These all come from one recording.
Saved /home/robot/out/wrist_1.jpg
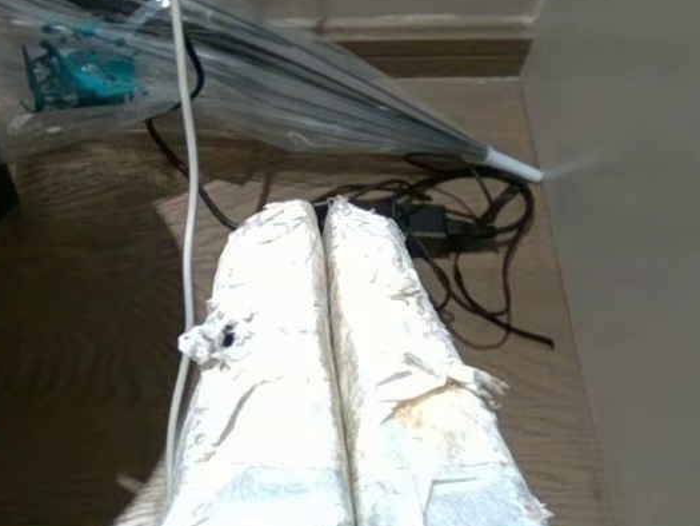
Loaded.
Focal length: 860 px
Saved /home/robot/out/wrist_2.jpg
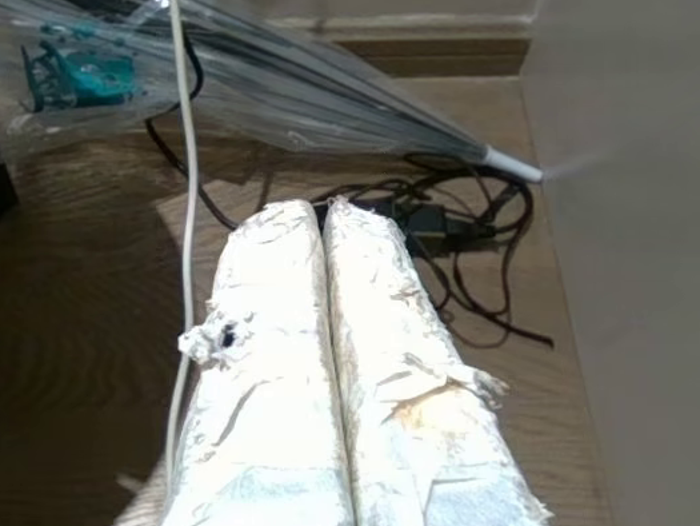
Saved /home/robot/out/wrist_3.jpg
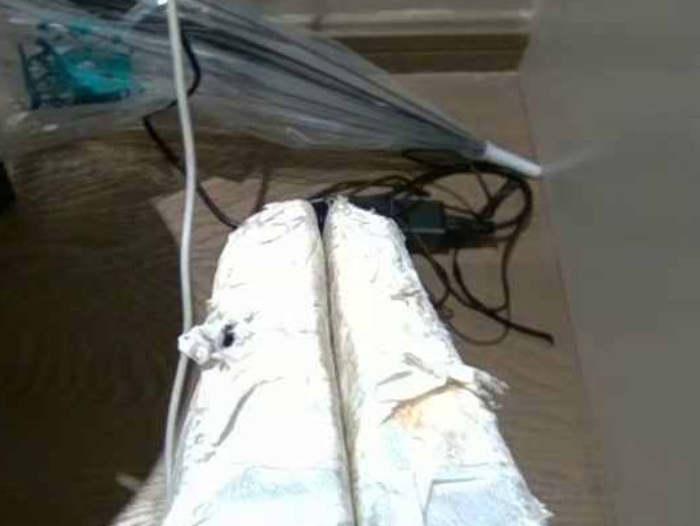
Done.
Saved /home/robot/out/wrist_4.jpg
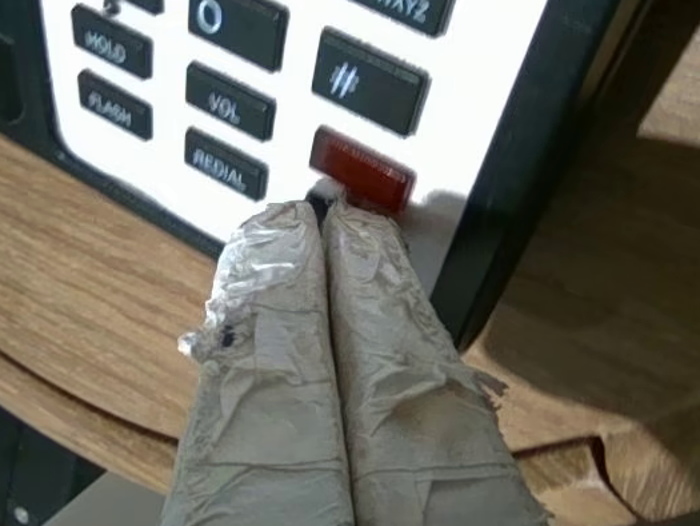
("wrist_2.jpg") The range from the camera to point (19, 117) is 74 centimetres.
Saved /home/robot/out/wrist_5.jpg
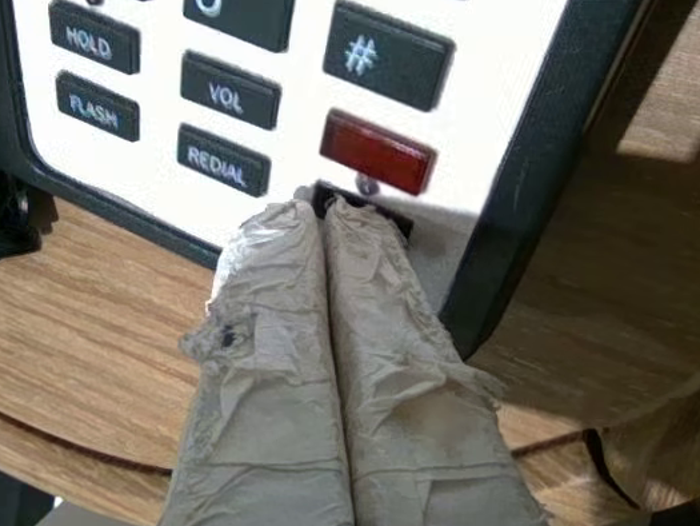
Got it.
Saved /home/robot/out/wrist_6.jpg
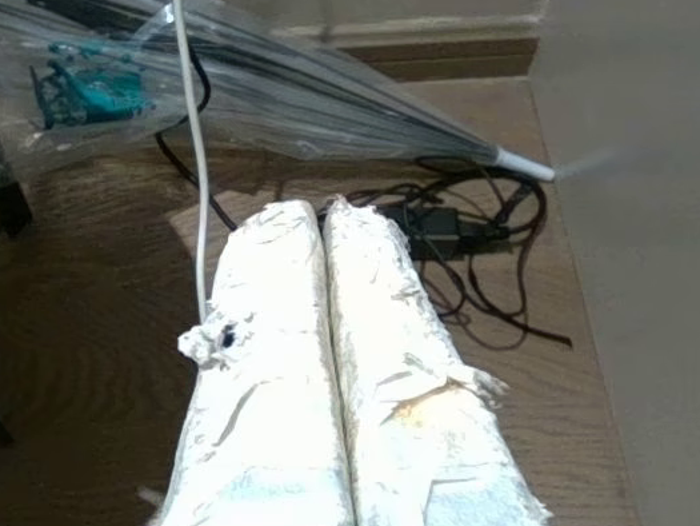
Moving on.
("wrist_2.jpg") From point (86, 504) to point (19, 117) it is 35 centimetres.
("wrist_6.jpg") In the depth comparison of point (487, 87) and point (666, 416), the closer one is point (666, 416).
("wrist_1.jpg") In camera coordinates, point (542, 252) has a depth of 86 centimetres.
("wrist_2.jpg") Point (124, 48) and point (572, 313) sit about 47 centimetres from each other.
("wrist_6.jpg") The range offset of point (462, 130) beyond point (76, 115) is 13 centimetres.
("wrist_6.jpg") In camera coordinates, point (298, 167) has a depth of 90 centimetres.
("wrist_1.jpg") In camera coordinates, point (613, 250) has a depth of 72 centimetres.
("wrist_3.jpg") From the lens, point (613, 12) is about 70 centimetres away.
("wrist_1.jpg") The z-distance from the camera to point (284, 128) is 85 centimetres.
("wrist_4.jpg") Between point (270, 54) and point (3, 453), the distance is 54 centimetres.
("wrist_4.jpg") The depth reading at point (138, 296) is 21 centimetres.
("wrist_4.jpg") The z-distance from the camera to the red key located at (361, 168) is 12 centimetres.
